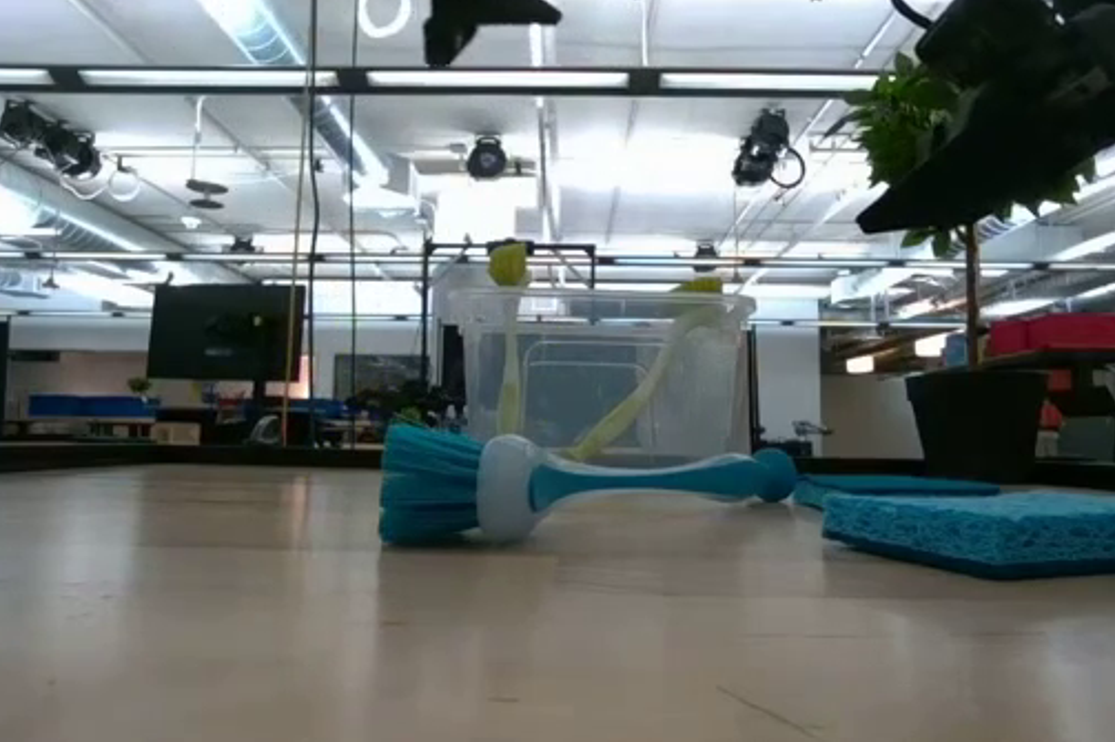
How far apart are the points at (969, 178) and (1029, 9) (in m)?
0.082
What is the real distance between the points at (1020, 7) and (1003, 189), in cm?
8.8
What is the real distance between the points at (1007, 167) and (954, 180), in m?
0.025
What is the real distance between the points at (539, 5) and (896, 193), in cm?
27.3
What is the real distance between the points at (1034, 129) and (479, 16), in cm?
34.3
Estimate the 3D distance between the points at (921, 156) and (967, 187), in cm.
5.6
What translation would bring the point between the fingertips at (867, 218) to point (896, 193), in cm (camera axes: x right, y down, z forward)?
0.9, -1.0, -1.4
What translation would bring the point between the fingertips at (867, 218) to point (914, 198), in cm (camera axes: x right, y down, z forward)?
1.7, -0.7, -1.6
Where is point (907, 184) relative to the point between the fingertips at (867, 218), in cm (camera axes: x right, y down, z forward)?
1.4, -1.4, -1.6
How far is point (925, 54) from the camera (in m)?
0.414
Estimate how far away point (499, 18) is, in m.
0.498
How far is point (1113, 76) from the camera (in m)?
0.294
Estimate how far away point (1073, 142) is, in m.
0.344
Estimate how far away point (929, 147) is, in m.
0.402
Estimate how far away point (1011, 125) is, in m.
0.347
